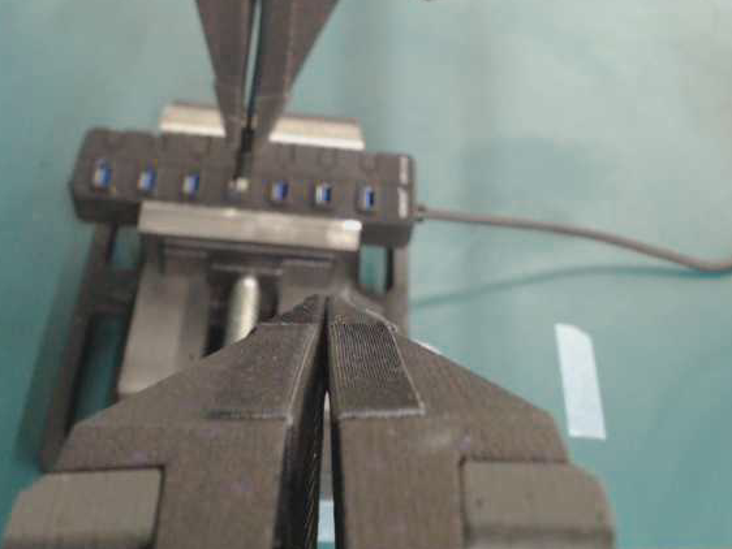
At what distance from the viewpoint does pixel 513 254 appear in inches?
17.62

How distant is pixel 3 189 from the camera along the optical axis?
430mm

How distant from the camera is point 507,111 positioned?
510 mm

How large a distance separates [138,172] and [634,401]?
26.0 cm

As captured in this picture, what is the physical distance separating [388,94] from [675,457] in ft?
0.861

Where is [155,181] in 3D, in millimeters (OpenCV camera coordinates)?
(-95, -42, 374)

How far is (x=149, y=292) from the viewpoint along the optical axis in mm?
377

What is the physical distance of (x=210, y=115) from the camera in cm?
40.9

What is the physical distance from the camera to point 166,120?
401mm

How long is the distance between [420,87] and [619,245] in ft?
0.510

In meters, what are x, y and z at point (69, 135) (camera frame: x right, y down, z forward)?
(-0.164, -0.077, 0.456)

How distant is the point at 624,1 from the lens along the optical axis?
58.8 cm

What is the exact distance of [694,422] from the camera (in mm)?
403

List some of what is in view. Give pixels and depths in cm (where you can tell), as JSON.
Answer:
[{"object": "fixed hub", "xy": [386, 195], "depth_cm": 38.8}, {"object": "USB", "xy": [244, 150]}]

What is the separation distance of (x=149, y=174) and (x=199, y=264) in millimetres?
47
